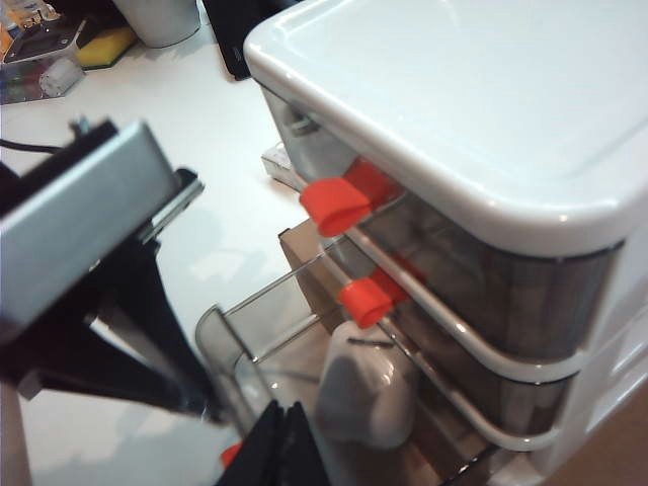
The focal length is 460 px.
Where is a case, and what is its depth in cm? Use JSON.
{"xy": [368, 395], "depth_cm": 20.2}
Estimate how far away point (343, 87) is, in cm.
12.0
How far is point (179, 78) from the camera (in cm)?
76.0
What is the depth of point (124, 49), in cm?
89.6
